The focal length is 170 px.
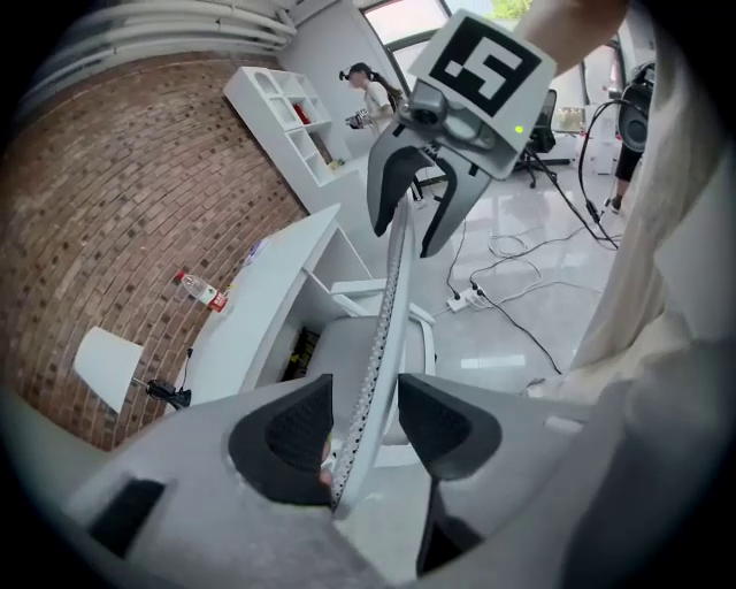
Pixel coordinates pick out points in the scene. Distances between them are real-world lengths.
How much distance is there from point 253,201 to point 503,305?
1.75 meters

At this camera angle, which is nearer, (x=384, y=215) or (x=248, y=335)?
(x=384, y=215)

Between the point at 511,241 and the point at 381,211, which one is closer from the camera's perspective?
the point at 381,211

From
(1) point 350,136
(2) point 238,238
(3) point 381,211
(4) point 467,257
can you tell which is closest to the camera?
(3) point 381,211

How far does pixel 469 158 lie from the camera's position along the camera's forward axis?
0.10 meters

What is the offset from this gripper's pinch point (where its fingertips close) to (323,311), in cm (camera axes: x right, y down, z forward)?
(-22.8, 5.3, 73.7)

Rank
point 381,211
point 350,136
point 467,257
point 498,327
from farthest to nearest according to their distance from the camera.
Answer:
point 350,136
point 467,257
point 498,327
point 381,211

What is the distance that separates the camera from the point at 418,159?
0.14m

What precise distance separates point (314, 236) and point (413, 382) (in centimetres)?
62.3

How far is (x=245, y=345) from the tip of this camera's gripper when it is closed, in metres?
0.44

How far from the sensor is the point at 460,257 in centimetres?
117.7

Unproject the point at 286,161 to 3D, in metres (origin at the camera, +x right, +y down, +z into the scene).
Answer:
(-0.635, -1.008, 1.110)

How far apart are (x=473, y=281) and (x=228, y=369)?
1249 millimetres

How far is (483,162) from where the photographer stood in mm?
100

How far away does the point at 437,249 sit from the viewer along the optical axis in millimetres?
158

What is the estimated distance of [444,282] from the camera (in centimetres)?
111.3

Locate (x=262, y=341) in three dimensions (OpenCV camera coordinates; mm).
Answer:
(-260, 127, 384)

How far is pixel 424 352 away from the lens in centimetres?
51.3

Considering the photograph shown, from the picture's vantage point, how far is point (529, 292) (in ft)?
2.59

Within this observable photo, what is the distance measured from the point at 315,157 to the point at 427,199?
4.226ft

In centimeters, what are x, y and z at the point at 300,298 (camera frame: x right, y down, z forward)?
(-32.1, 4.1, 79.9)

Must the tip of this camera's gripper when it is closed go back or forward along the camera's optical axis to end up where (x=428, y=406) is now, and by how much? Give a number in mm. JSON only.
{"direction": "back", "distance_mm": 35}

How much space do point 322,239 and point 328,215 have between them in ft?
0.39

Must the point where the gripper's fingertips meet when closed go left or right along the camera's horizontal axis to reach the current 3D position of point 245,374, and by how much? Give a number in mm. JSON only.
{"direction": "left", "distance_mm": 285}

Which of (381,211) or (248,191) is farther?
(248,191)

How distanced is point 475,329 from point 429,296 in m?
0.36

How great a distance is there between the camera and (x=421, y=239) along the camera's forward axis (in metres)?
1.48
